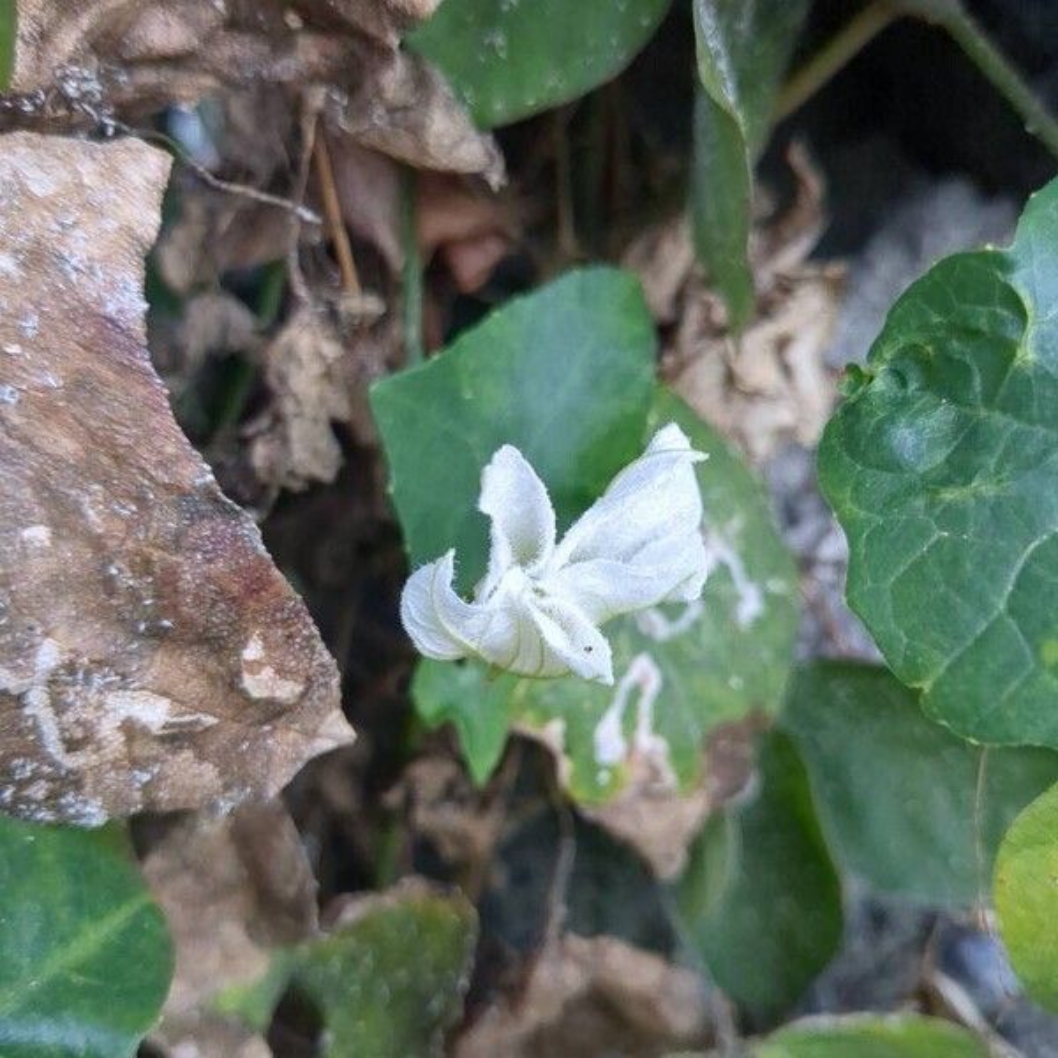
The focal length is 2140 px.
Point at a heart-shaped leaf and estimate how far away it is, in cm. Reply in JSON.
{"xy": [764, 891], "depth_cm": 31.7}
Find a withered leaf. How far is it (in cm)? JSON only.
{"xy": [593, 1005], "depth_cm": 31.2}
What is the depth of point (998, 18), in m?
0.30
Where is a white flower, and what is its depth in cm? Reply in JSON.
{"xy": [570, 572], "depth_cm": 23.8}
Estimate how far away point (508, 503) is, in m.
0.24
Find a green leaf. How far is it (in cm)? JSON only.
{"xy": [678, 655], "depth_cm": 29.6}
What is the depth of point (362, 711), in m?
0.32
